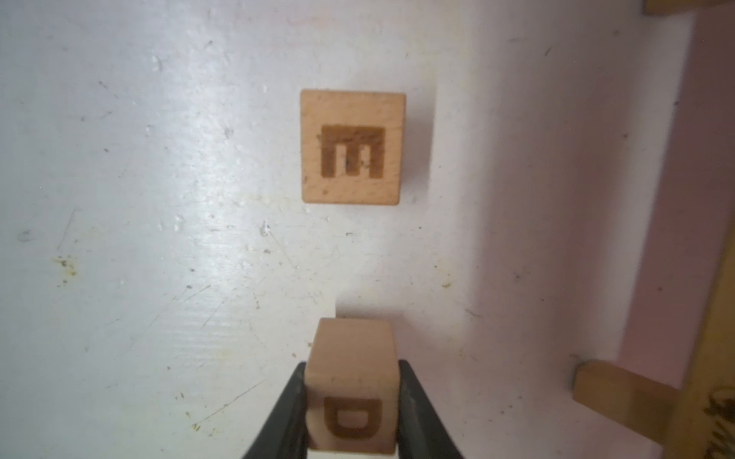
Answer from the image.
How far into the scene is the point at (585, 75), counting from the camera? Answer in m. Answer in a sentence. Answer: The point at (585, 75) sits about 0.101 m away.
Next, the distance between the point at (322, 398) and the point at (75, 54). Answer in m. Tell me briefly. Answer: Straight line: 0.144 m.
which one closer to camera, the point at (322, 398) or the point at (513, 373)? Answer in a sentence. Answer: The point at (322, 398) is closest.
